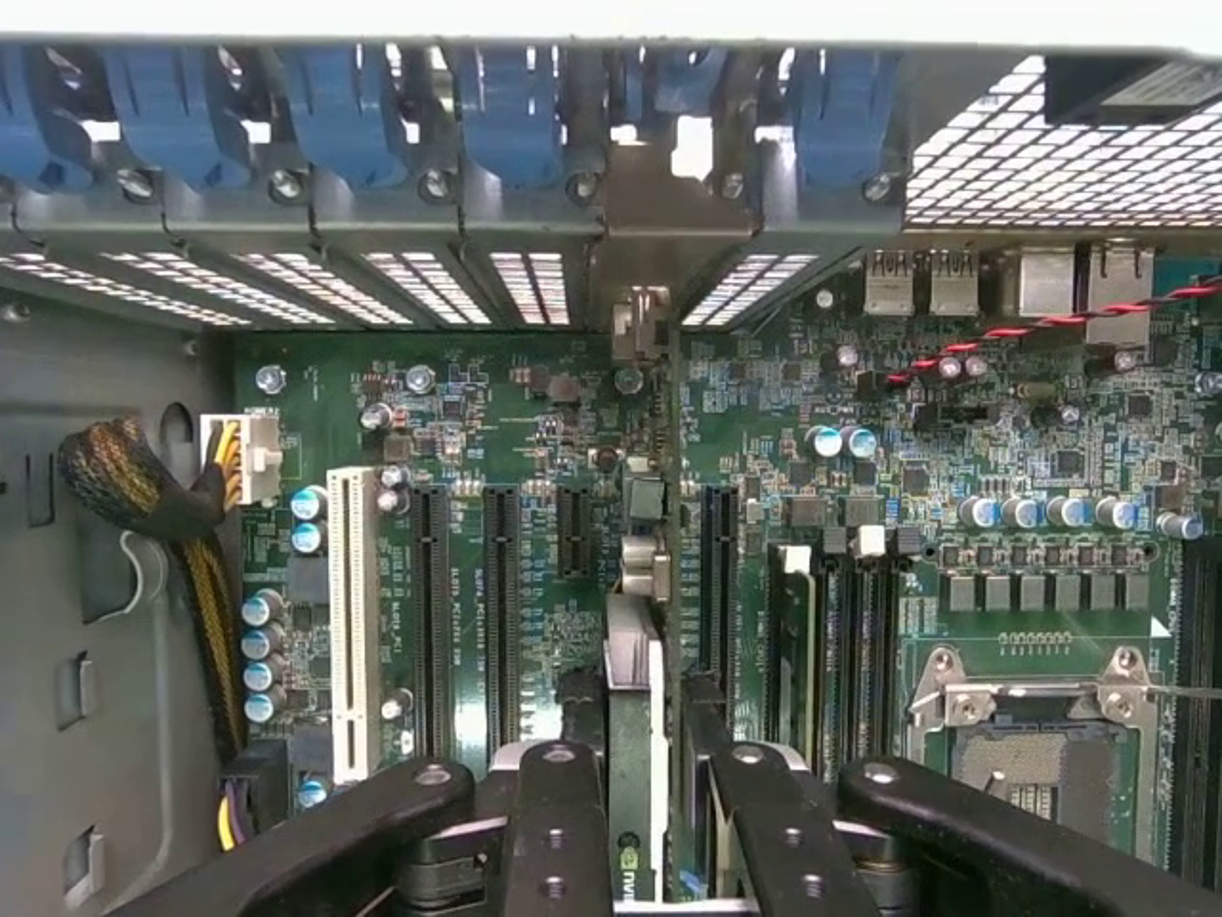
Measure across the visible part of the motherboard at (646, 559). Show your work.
Physical size ≈ 27.6 cm
Edge pixels: (244, 543), (1183, 582)
Apparent size = √((1183 − 244)² + (582 − 543)²) = 940 px
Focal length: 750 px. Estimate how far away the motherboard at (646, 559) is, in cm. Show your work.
Depth = focal length × physical size ÷ apparent size = 750 × 27.6 ÷ 940 = 22.0 cm
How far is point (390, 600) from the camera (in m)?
0.21
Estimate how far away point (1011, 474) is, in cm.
21.9
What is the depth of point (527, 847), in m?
0.08
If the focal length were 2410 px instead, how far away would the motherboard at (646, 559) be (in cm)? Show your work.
Depth = focal length × physical size ÷ apparent size = 2410 × 27.6 ÷ 940 = 70.8 cm
